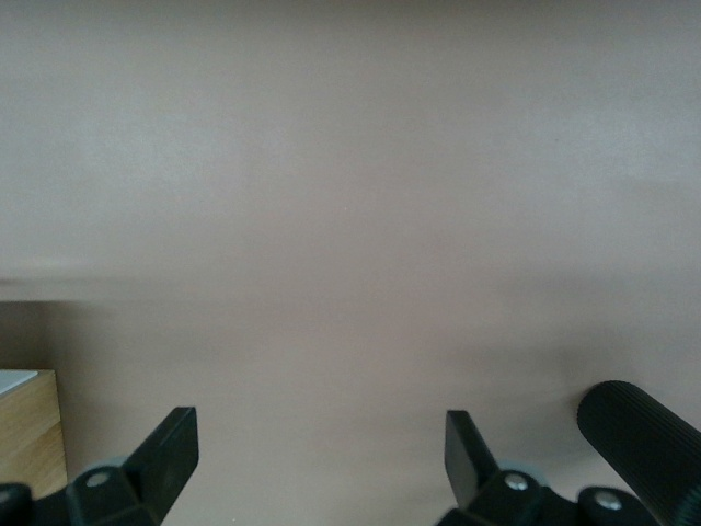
Could you tell me how far apart pixel (256, 262) and the black ribbed cylinder near (646, 437) really are?
A) 0.09 m
B) 0.47 m
C) 0.16 m
D) 0.27 m
-> B
How far away does the black ribbed cylinder near (646, 437) sit from the point where this was shot?
A) 0.43 m
B) 0.20 m
C) 0.10 m
D) 0.93 m
-> A
Need depth of pixel (92, 459) from the camera.
A) 0.17 m
B) 0.32 m
C) 0.59 m
D) 0.09 m
-> C
How much distance lies between pixel (585, 218) and pixel (255, 251), point to point?
A) 0.41 m
B) 0.22 m
-> A
Now find how far pixel (50, 178) is from pixel (92, 459).
A) 0.39 m
B) 0.26 m
-> A
What distance separates pixel (50, 178) from the camera?
A) 1.02 m
B) 0.53 m
-> B
